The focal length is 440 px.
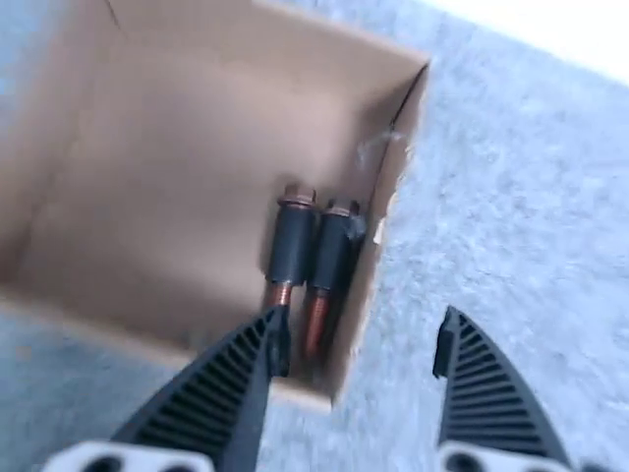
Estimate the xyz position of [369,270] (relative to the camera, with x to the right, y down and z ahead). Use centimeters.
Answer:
(1.8, 1.4, 18.3)

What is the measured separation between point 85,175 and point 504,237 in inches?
8.49

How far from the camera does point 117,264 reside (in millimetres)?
211

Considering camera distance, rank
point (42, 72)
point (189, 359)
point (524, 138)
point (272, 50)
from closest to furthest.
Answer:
point (189, 359), point (42, 72), point (272, 50), point (524, 138)

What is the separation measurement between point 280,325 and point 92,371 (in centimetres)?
13.2

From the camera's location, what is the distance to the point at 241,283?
0.705 ft

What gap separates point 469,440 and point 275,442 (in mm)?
142

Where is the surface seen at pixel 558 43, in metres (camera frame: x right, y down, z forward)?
(0.138, -0.114, 0.264)

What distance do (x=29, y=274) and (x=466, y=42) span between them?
0.849ft

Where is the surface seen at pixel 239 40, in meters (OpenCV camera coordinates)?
(-0.044, -0.098, 0.223)

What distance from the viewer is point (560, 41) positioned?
0.263 meters

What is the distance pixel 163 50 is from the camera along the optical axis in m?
0.236

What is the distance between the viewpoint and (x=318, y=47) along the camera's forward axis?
21.3 centimetres

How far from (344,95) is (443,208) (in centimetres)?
8.1

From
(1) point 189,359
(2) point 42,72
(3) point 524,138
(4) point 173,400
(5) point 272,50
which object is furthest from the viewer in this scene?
(3) point 524,138

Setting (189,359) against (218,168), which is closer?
(189,359)

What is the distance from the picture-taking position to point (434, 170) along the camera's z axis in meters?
0.239

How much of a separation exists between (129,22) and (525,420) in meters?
0.247

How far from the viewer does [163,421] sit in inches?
3.25

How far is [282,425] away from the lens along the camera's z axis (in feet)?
0.674

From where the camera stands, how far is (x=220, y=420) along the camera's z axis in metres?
0.088

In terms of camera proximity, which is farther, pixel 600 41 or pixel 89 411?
pixel 600 41

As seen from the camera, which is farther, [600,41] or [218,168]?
[600,41]
